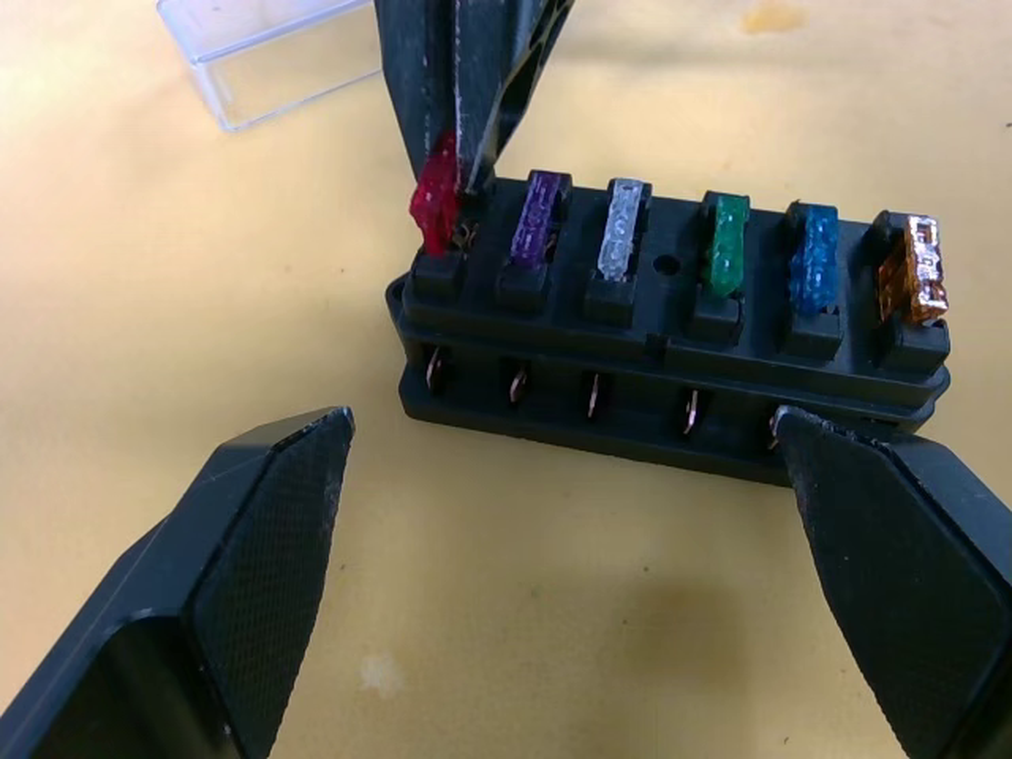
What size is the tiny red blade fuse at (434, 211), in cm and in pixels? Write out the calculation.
Physical size ≈ 1.8 cm
Edges: (434, 147), (434, 256)
Size in pixels = 256 − 147 = 109 px
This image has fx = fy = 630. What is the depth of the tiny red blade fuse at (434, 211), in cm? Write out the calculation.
Depth = focal length × physical size / size in pixels = 630 × 1.8 / 109 = 10.4 cm
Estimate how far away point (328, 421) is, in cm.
9.3
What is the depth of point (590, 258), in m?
0.11
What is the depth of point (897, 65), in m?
0.18
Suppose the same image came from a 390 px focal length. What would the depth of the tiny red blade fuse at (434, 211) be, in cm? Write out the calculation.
Depth = focal length × physical size / size in pixels = 390 × 1.8 / 109 = 6.4 cm
